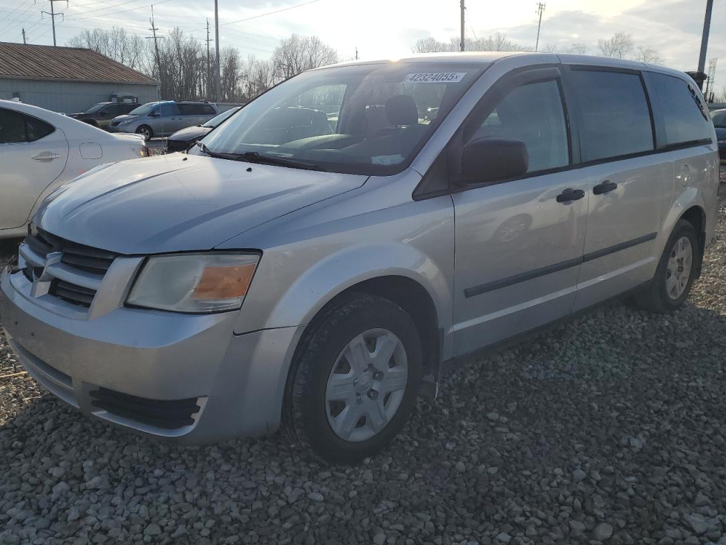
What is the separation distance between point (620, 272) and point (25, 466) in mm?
3490

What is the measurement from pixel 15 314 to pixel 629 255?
352cm

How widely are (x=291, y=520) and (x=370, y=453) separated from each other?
0.49 m

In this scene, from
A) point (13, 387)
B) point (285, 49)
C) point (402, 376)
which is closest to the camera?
point (402, 376)

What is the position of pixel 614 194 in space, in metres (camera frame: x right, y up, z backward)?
(1.49, 0.46, -3.90)

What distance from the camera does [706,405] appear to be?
3.57 metres

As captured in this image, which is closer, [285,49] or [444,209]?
[444,209]

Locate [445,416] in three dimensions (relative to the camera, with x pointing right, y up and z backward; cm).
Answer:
(42, -74, -338)

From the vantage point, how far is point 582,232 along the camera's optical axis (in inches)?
145

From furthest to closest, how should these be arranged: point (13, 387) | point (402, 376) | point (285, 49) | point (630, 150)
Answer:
point (285, 49) > point (630, 150) > point (13, 387) > point (402, 376)

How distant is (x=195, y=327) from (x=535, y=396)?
208cm

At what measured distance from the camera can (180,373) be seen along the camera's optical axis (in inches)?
91.2

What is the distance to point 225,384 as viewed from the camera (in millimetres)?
2389

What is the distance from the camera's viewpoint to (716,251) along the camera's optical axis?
7391 millimetres

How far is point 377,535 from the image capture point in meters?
2.45

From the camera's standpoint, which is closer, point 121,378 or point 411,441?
point 121,378

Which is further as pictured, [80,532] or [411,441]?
[411,441]

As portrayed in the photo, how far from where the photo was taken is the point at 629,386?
3798 millimetres

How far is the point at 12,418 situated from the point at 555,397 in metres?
2.82

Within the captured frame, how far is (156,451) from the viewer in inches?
117

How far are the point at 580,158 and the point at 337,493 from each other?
2.29m

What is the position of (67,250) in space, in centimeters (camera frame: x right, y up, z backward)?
(-119, 9, -263)

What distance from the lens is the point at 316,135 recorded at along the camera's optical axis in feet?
11.4
